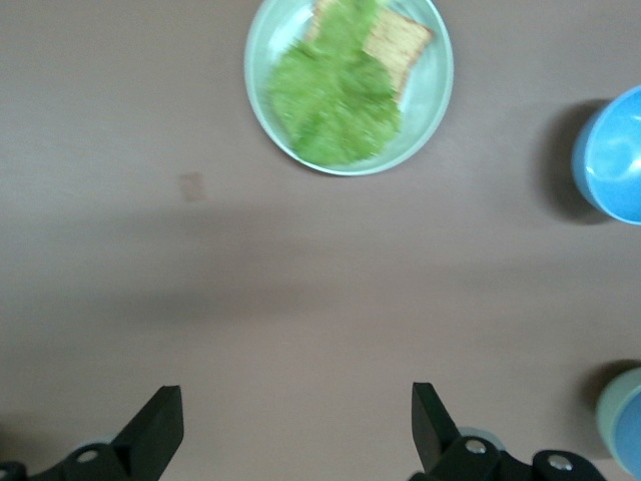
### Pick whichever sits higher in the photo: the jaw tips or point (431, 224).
Point (431, 224).

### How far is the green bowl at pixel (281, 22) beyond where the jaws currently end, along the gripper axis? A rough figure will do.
Approx. 24 cm.

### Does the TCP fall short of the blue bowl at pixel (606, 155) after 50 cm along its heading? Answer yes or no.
No.

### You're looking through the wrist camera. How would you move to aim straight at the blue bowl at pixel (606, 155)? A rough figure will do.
Right by 31 cm; up by 13 cm.

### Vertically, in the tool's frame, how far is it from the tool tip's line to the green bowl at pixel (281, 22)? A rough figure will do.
Up by 26 cm.

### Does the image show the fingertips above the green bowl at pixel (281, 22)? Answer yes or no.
No.

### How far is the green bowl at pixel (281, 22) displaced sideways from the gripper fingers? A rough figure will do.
Left by 3 cm.

